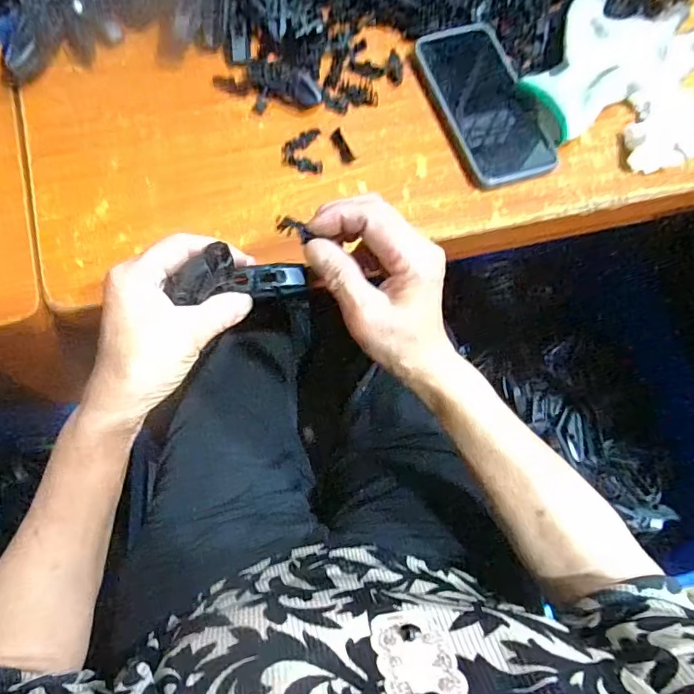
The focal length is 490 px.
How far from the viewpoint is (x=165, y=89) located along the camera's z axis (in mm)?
462

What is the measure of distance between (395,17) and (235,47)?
0.511 feet

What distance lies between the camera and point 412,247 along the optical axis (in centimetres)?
31.0

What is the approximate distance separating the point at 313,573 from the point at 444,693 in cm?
13.5

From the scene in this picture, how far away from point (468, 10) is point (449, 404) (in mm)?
401

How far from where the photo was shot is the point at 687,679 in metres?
0.251

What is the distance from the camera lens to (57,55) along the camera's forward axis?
45.4 centimetres

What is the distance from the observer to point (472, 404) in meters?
0.346

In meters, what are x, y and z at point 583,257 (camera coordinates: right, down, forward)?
(0.359, -0.128, 0.832)

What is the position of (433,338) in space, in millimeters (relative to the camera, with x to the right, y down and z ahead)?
(54, -2, 331)

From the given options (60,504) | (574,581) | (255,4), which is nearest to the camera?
(60,504)

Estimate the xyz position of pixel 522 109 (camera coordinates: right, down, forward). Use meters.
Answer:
(0.151, -0.205, 0.488)

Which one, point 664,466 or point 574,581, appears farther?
point 664,466

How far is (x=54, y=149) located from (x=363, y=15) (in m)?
0.315

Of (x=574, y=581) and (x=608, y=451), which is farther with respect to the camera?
(x=608, y=451)

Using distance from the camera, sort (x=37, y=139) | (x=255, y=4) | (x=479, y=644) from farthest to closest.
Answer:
(x=255, y=4) > (x=37, y=139) > (x=479, y=644)

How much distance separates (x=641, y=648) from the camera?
0.890 ft

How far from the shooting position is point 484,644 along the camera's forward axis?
9.51 inches

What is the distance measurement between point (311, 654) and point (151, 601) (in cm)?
22.4

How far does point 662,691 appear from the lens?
0.812 feet

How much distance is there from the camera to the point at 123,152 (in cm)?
43.4

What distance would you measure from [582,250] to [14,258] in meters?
0.780

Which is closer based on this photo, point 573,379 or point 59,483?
point 59,483
